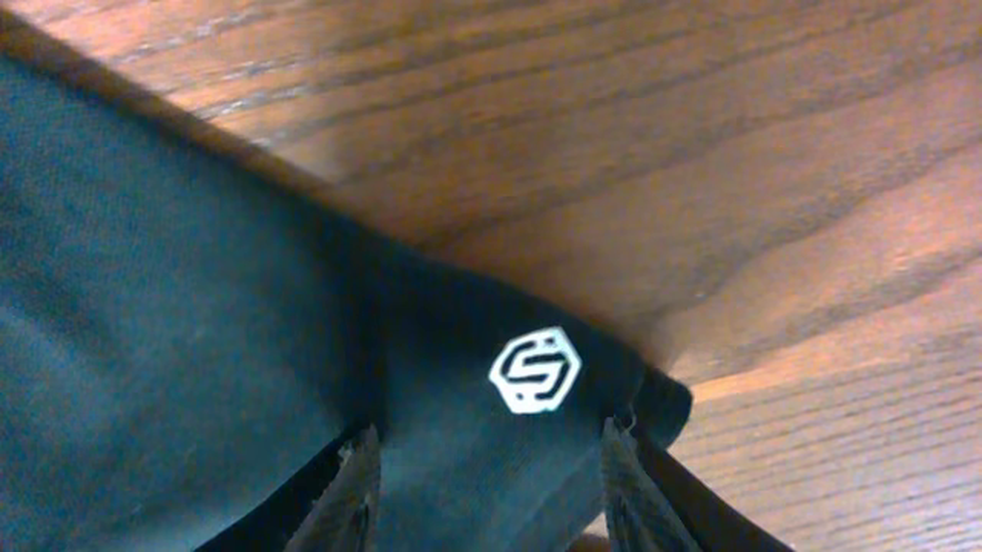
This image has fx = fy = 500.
Prompt: How far ahead along the tool axis is the dark navy garment at pixel [226, 328] from the TCP? Use cm.
Response: 0.9 centimeters

Prompt: need to line the fingers up with the dark navy garment at pixel [226, 328], which way, left or right?
Response: Left

